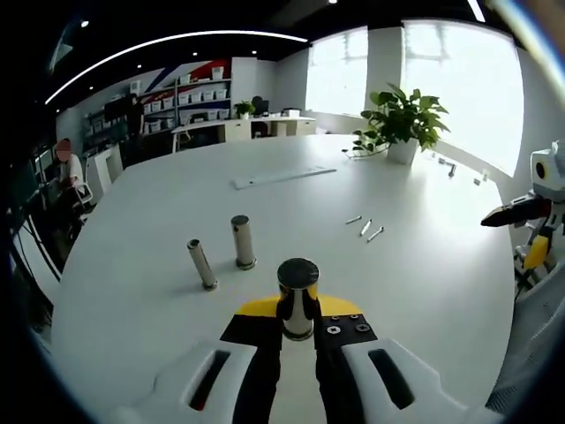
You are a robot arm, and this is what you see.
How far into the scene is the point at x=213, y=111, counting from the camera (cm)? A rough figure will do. ~412 centimetres
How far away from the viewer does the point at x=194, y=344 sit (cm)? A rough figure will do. ~13 centimetres
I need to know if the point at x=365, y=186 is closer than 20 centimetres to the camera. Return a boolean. false
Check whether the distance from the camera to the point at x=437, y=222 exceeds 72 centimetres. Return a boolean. false
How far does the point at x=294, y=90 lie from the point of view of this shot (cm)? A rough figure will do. ~400 centimetres
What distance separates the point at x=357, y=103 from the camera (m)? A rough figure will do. ~2.70 metres
